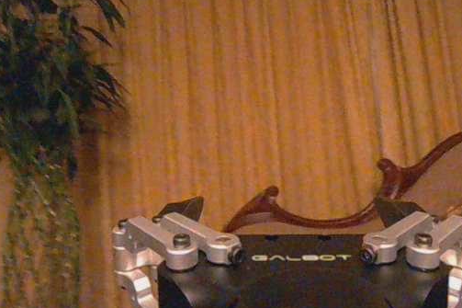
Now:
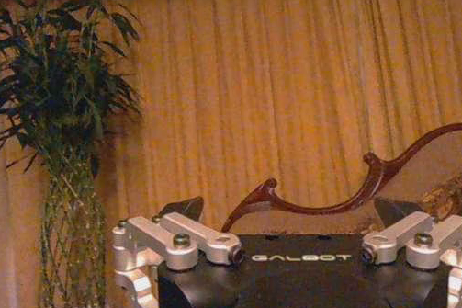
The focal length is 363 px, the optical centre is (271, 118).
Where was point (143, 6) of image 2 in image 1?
out of view
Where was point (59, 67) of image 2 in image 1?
[28, 54]
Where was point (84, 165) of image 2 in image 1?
[58, 168]
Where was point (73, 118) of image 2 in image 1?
[44, 112]
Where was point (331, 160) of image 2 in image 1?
[338, 165]
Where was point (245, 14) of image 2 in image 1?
[246, 2]
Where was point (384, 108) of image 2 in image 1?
[397, 109]
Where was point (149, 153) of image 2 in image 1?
[136, 154]
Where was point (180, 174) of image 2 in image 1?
[170, 178]
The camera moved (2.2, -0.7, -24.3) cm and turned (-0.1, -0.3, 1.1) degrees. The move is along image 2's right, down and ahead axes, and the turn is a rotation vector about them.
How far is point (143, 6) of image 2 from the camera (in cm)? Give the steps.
In image 1: out of view, so can't triangulate
Depth by eye: about 255.7 cm
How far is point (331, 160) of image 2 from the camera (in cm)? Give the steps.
In image 1: (338, 165)
Lens distortion: small
With the camera's turn undone = (338, 165) rotated by (0.1, 0.3, -1.1) degrees = (341, 163)
Shift in x = 341 - 331 = 10 px
Pixels from centre = 341 - 271 = 70 px
Depth = (focal length * move right - pixels from centre * move ahead) / shift = (363 * 2.2 - 70 * (-24.3)) / 10 = (798.6 - (-1701)) / 10 = 2499.6 / 10 = 250.0 cm
